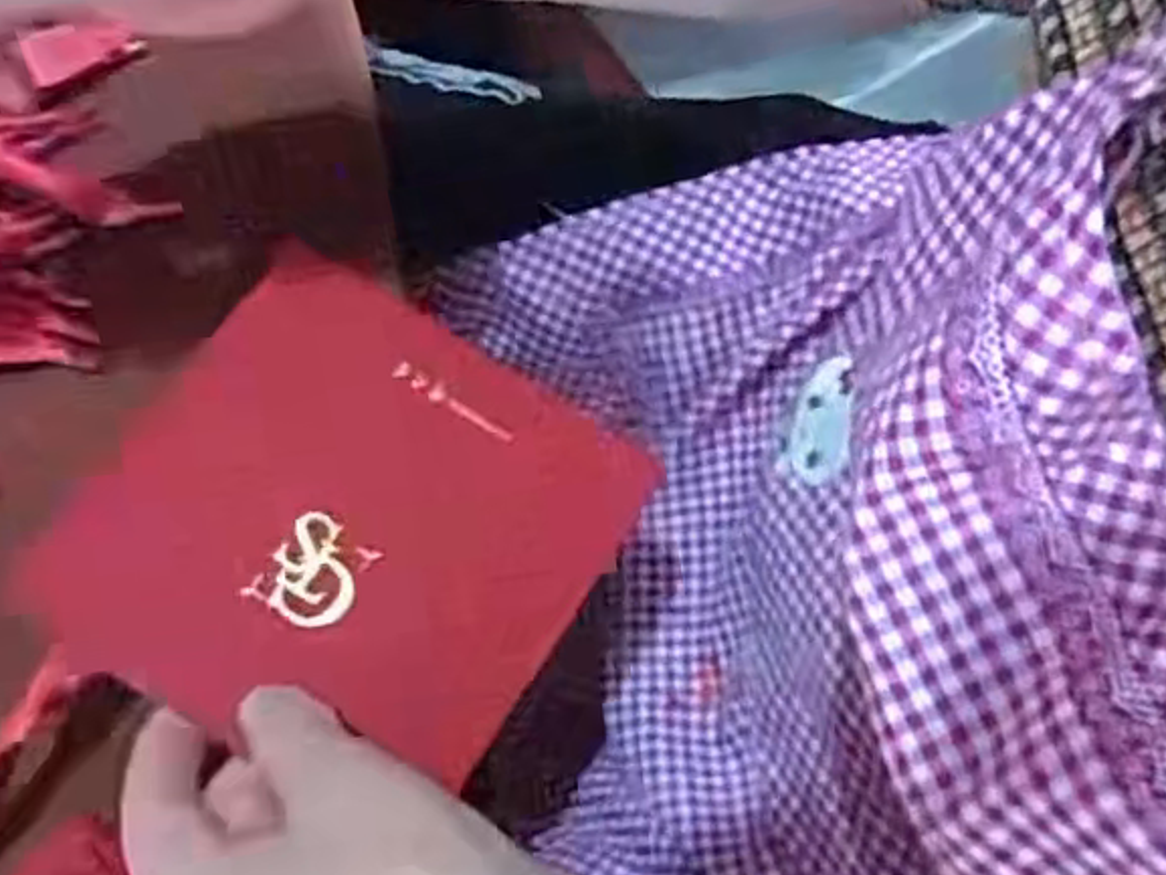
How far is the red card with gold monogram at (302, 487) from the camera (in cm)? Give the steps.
Edge pixels: (139, 419), (539, 670)
Real size ≈ 14.1 cm
Size in pixels = √((539 − 139)² + (670 − 419)²) = 472 px
Focal length ≈ 1210 px
Depth = focal length × real size / size in pixels = 1210 × 14.1 / 472 = 36.1 cm
